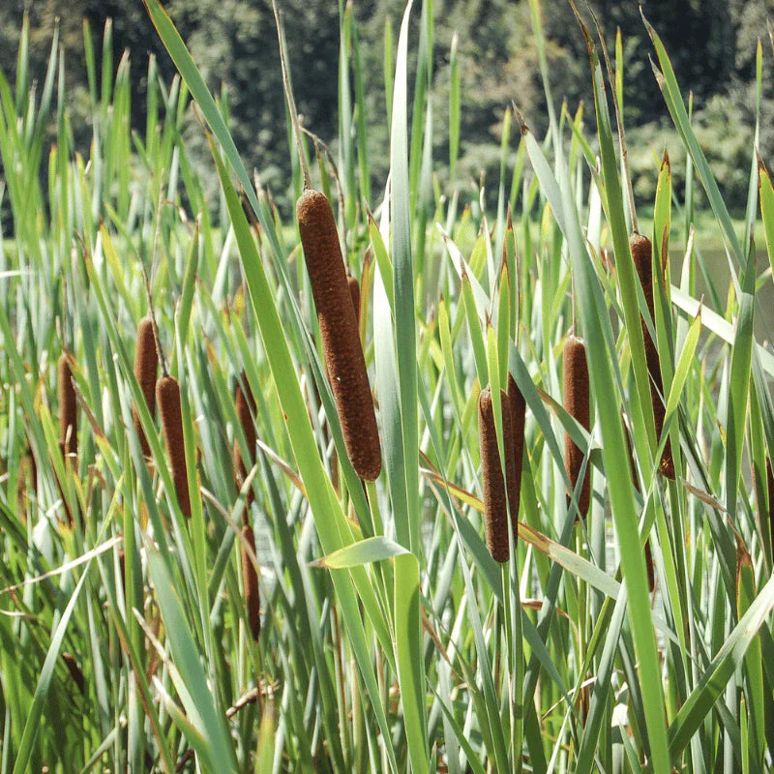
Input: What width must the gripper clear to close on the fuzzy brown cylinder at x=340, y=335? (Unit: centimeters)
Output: 2.0 centimeters
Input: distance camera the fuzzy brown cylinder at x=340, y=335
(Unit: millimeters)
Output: 763 millimeters
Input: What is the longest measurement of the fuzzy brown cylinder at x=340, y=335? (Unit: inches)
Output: 6.6 inches
